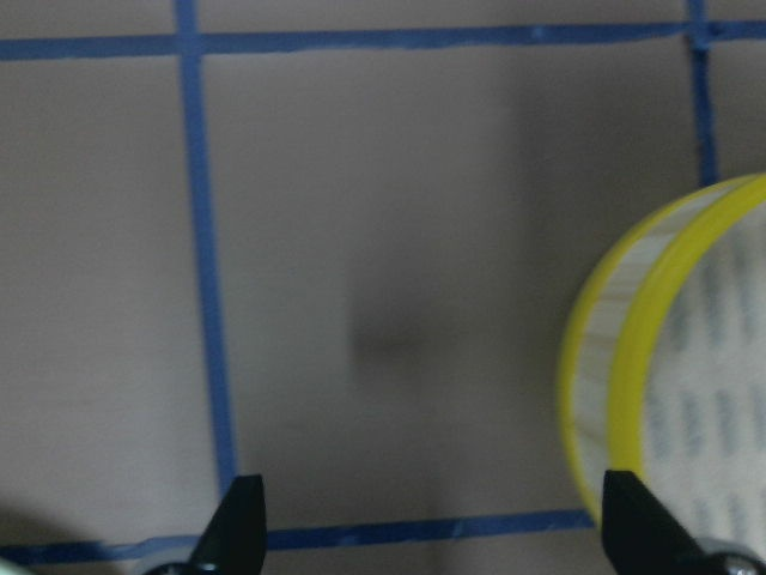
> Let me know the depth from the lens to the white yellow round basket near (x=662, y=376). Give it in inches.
Somewhere near 9.4 inches.
